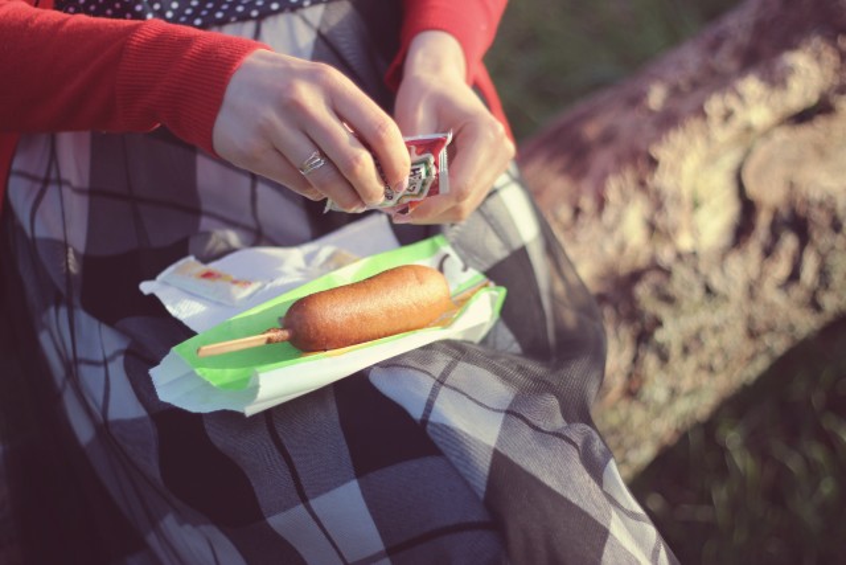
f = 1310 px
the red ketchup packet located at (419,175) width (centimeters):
3.6
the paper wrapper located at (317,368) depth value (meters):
0.681
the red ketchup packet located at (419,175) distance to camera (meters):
0.719
